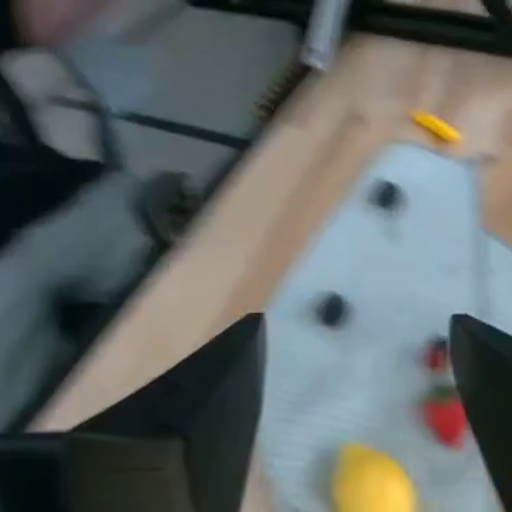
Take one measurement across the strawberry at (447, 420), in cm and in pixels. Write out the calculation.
Actual size: about 3.6 cm
Edges: (433, 388), (459, 447)
Apparent size = sqrt((459 - 433)^2 + (447 - 388)^2) = 64 px
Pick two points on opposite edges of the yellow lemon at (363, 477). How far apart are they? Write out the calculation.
Actual size: about 4.0 cm
Edges: (334, 477), (408, 477)
Apparent size = 408 - 334 = 74 px
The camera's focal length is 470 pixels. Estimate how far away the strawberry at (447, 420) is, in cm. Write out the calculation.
Depth = focal length * actual size / apparent size = 470 * 3.6 / 64 = 26.4 cm
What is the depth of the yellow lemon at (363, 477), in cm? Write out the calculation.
Depth = focal length * actual size / apparent size = 470 * 4.0 / 74 = 25.4 cm
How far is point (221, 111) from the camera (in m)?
0.540
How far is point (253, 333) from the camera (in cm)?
9.0
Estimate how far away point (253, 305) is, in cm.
36.2
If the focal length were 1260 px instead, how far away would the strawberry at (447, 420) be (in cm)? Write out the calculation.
Depth = focal length * actual size / apparent size = 1260 * 3.6 / 64 = 70.9 cm
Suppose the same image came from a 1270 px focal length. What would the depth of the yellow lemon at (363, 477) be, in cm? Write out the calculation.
Depth = focal length * actual size / apparent size = 1270 * 4.0 / 74 = 68.6 cm
